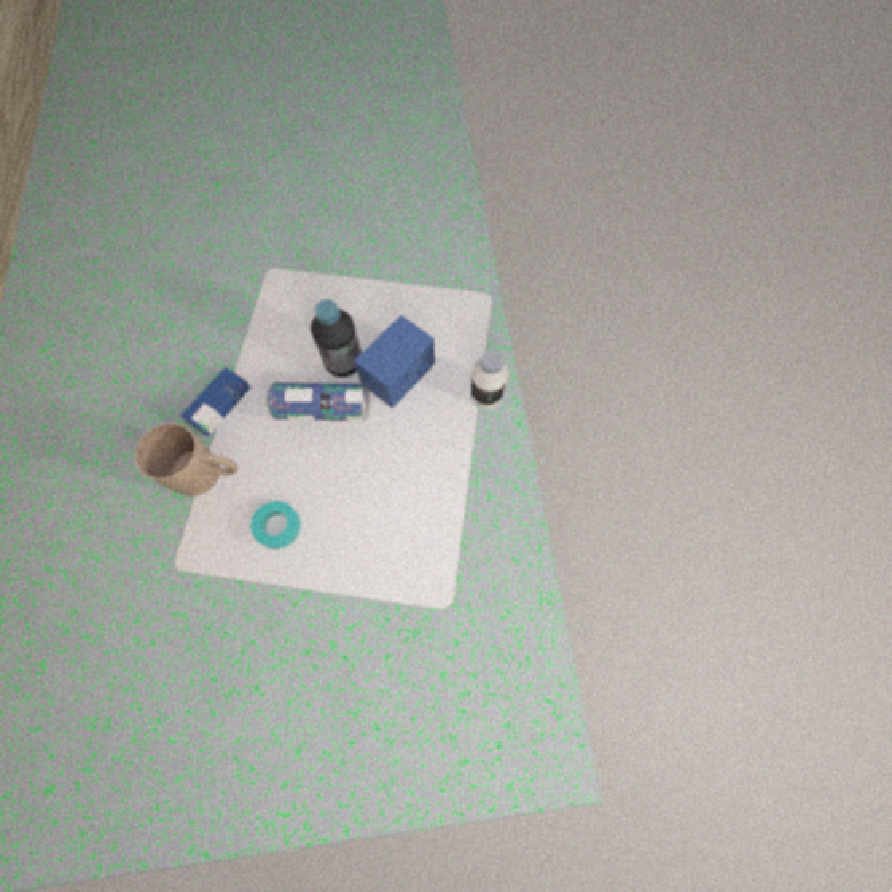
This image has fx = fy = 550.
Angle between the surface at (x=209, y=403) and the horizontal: 1 degree
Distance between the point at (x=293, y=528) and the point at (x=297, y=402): 16.8 cm
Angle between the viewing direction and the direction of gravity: 21 degrees
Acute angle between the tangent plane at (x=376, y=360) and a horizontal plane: 0 degrees
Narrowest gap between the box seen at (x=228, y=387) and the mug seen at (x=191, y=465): 1.9 cm
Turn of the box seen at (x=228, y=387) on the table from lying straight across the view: 57 degrees
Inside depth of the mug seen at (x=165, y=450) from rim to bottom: 8.4 cm
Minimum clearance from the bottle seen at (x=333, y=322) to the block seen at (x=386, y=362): 1.9 cm
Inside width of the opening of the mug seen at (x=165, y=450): 7.1 cm
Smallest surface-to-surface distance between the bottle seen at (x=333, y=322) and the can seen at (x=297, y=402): 2.6 cm
